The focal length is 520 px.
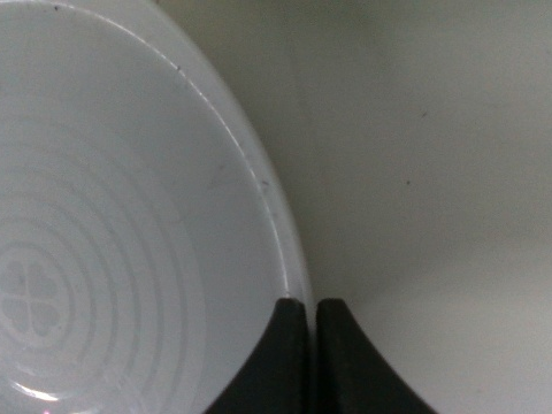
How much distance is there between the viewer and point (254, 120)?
137 millimetres

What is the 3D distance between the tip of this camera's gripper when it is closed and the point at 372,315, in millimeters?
28

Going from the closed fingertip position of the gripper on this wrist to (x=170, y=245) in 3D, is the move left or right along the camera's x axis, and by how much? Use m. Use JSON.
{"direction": "left", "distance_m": 0.036}

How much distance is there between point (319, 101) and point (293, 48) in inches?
0.58

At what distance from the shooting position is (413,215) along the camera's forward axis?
130mm

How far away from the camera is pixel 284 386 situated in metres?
0.081

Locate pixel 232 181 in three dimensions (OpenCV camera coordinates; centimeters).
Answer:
(-1.1, -0.7, 13.4)

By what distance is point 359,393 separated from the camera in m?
0.079

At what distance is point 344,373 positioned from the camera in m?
0.086

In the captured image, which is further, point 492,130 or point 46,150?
point 46,150

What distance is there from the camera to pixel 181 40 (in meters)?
0.136

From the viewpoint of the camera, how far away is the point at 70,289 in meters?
0.148

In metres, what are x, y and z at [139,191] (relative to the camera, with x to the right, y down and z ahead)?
(-0.036, -0.004, 0.138)

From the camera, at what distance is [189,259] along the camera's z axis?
138mm

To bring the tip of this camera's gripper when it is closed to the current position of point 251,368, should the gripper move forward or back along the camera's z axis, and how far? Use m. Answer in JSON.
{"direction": "back", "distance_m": 0.032}

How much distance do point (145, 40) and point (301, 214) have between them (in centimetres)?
6.0

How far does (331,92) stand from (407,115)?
0.020 metres

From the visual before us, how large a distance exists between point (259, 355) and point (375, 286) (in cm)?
5.5

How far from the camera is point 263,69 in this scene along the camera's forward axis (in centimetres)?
13.5

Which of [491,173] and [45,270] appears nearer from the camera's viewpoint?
[491,173]

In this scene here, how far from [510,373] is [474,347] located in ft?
0.034

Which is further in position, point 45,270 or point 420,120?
point 45,270

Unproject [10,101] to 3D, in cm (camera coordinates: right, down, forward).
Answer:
(-7.3, -2.9, 14.4)

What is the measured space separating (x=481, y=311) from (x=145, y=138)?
3.78 inches

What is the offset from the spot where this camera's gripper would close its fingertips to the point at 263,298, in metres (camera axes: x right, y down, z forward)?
(-0.011, -0.007, 0.017)
